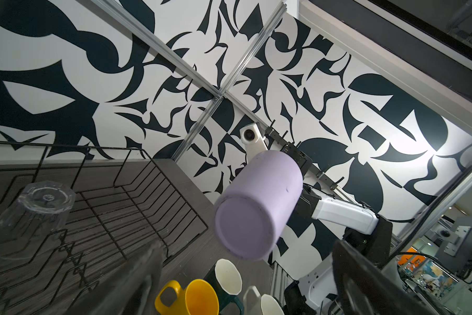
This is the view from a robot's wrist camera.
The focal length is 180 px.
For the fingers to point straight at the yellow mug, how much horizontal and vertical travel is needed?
10.3 centimeters left; 36.7 centimeters down

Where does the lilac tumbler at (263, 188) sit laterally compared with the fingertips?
1.9 centimeters right

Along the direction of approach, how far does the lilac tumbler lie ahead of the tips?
Around 6.7 centimeters

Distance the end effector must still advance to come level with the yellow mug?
Around 14.8 centimeters

